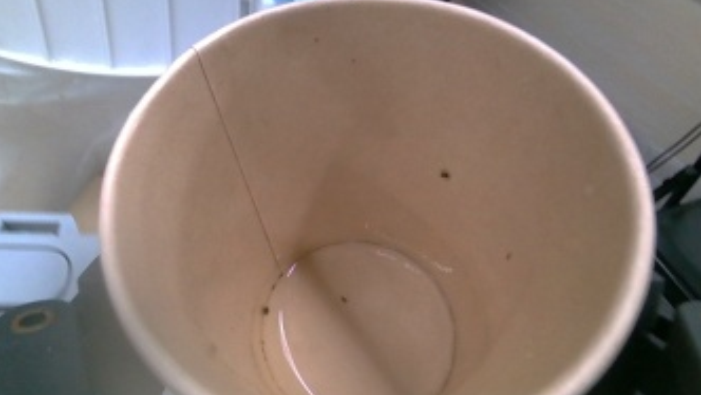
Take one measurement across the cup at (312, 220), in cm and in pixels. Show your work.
Actual span ≈ 8.0 cm
Opposite edges: (102, 220), (653, 220)
Apparent span = 653 - 102 = 551 px
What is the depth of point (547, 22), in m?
1.50
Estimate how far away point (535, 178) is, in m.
0.09
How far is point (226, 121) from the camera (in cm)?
10.6
